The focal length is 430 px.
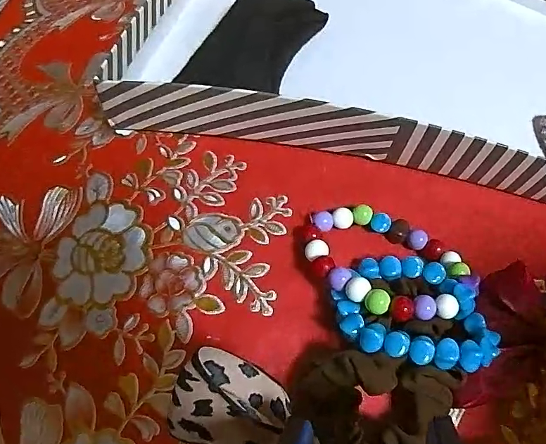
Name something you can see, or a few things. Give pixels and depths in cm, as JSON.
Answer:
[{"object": "striped box", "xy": [258, 116], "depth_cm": 19.7}, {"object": "red cloth", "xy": [18, 282], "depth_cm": 18.3}, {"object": "black pouch", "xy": [258, 42], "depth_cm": 21.0}]

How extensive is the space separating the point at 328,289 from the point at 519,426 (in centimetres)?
10.5

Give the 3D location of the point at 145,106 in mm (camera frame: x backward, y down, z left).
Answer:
(-202, -58, 64)

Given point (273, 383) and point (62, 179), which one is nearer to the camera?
point (273, 383)

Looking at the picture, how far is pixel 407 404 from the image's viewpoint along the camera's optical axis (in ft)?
0.469

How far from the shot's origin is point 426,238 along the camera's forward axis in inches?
7.27

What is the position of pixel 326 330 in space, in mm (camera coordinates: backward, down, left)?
(-172, 44, -21)

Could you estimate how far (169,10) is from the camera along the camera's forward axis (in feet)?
0.822

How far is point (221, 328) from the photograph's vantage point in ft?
0.566

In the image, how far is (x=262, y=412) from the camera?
0.123 metres

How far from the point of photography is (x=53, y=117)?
0.229 meters

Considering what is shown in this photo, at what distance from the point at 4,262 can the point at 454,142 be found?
22.2 centimetres

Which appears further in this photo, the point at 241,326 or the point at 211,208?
the point at 211,208

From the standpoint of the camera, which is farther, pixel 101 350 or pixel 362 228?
pixel 362 228

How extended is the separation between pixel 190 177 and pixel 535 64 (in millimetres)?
251

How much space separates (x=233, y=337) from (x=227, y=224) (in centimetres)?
5.2

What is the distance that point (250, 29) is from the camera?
21.5cm

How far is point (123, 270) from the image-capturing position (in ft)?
0.606
